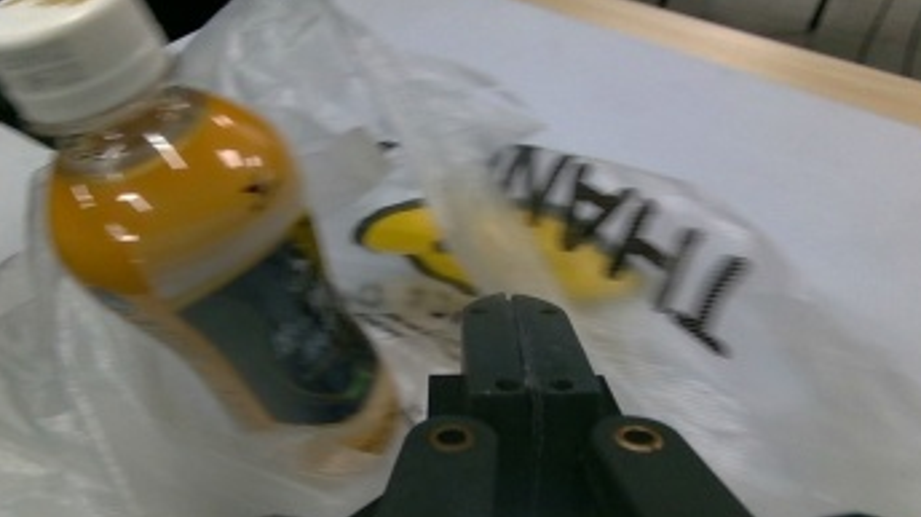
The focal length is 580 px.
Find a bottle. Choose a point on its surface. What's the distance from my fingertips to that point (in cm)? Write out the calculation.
Where the fingertips would meet: at (502, 341), depth ≈ 11.2 cm
Bottle: at (180, 229), depth ≈ 11.5 cm
Forward = object depth - fingertip depth = 11.5 - 11.2 = 0.3 cm
Right of the fingertips ≈ -6.4 cm
Down from the fingertips ≈ -2.2 cm
Total distance = √(forward² + right² + down²) = √(0.3² + (-6.4)² + (-2.2)²) = 6.8 cm
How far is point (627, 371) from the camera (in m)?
0.223
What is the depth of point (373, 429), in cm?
20.7
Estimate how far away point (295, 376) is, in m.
0.163
